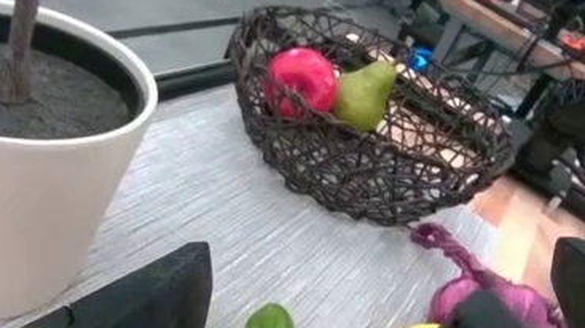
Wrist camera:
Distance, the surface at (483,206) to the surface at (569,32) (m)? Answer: about 1.775 m
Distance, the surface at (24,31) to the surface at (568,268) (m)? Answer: about 0.245 m
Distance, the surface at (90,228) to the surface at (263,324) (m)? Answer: about 0.114 m
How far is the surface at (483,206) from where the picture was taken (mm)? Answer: about 638 mm
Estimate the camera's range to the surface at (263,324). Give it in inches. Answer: about 12.4 in
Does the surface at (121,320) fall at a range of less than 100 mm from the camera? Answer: yes
